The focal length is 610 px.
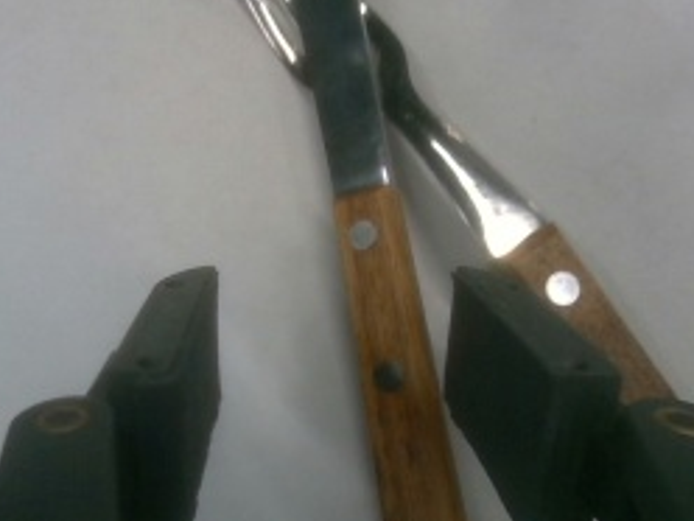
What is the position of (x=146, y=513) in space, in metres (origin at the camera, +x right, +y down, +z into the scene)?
(-0.024, 0.030, 0.070)

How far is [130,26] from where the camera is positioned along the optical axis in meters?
0.146

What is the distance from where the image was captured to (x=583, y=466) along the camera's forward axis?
0.073 m

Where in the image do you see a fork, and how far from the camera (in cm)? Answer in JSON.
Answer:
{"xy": [471, 203], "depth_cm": 12.1}

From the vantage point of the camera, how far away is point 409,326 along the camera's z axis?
118 mm

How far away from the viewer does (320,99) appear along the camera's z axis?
5.22 inches

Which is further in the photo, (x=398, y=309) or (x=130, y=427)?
(x=398, y=309)

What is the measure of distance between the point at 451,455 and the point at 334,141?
0.067 metres

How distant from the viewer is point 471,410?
93mm

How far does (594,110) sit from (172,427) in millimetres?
118

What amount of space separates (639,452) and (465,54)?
10.5cm

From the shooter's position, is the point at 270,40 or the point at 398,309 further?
the point at 270,40

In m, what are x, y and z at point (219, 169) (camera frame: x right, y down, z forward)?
(-0.030, -0.021, 0.138)

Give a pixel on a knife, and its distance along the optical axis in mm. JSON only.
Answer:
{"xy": [393, 368], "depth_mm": 117}

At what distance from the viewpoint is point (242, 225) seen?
0.445ft

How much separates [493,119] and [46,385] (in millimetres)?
116

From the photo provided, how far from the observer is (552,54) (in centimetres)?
14.6

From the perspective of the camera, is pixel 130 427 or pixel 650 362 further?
pixel 650 362

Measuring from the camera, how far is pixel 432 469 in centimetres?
11.3
